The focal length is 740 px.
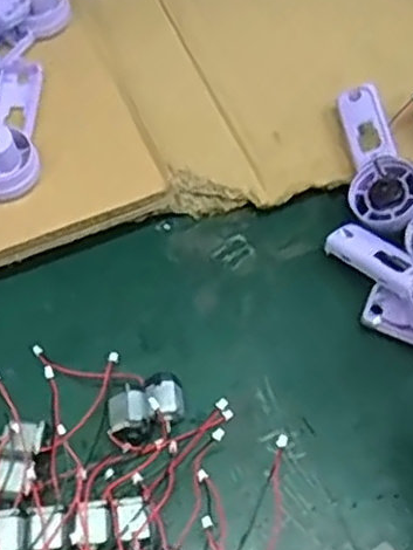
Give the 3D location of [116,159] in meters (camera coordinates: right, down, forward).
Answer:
(-0.050, -0.064, 0.421)

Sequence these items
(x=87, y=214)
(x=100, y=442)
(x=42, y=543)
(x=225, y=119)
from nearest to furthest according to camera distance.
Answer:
(x=42, y=543) < (x=100, y=442) < (x=87, y=214) < (x=225, y=119)

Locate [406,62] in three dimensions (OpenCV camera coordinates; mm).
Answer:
(125, -132, 480)

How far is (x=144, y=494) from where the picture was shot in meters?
0.340

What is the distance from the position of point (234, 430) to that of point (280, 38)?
0.270 m

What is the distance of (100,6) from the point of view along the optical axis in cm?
48.4

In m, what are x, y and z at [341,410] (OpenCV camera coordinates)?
(0.069, 0.069, 0.378)

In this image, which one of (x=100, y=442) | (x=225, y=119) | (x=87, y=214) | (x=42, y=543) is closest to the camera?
(x=42, y=543)

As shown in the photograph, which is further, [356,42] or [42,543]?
[356,42]

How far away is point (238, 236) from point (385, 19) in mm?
190

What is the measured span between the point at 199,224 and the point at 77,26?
0.487 ft

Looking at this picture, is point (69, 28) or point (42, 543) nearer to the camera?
point (42, 543)

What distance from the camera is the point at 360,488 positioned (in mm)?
358

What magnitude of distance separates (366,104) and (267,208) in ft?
0.276

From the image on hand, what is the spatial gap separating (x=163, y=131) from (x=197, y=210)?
0.176ft

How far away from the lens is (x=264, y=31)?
1.662 feet

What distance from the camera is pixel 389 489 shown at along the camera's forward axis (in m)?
0.358

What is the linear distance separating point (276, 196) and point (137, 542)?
20.8 centimetres

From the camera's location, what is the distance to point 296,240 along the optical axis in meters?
0.433

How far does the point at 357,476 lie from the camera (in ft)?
1.182

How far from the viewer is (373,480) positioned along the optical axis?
0.360 meters

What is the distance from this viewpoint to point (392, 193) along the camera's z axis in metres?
0.419

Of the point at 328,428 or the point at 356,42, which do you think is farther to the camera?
the point at 356,42
